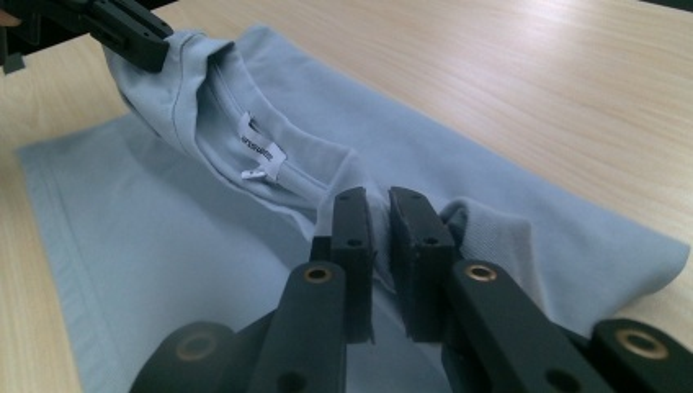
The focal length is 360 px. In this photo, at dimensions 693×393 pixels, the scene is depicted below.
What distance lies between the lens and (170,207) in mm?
232

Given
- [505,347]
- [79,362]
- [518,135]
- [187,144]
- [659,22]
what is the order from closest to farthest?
[505,347]
[79,362]
[187,144]
[518,135]
[659,22]

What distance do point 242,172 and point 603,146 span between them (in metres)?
0.233

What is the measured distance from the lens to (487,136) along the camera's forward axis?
0.820ft

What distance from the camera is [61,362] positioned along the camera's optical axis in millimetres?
176

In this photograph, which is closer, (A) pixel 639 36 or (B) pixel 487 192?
(B) pixel 487 192

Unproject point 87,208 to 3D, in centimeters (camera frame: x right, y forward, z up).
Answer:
(-17.7, 24.2, -0.9)

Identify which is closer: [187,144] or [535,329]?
[535,329]

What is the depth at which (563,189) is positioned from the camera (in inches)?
8.44

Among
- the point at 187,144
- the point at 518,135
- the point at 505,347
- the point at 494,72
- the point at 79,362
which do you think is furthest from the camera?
the point at 494,72

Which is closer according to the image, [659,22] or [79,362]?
[79,362]

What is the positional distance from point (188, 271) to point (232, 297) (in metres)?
0.034

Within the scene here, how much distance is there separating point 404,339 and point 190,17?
455 millimetres

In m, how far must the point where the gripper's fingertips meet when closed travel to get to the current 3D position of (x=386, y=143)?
0.144

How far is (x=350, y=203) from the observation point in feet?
0.340

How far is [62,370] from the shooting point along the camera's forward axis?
0.174 m

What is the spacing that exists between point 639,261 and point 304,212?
16.1 cm

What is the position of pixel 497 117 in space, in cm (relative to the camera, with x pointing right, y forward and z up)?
(11.2, 26.2, 5.8)

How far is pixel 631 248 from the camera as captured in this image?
0.167 m

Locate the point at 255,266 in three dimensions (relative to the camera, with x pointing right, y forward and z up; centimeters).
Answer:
(-5.0, 19.9, -3.9)

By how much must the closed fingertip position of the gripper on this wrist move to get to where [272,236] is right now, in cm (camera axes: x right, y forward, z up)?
(-5.3, 9.9, -1.8)

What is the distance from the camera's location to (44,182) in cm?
26.5

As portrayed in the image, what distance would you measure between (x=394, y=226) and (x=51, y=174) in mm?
298

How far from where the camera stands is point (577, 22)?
34.1 centimetres

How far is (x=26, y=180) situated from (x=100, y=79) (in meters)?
0.141

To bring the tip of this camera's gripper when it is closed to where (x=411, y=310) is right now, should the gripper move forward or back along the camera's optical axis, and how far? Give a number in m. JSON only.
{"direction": "back", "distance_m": 0.032}

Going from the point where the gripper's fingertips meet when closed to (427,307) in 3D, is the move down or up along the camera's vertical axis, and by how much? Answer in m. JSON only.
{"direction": "down", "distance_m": 0.018}
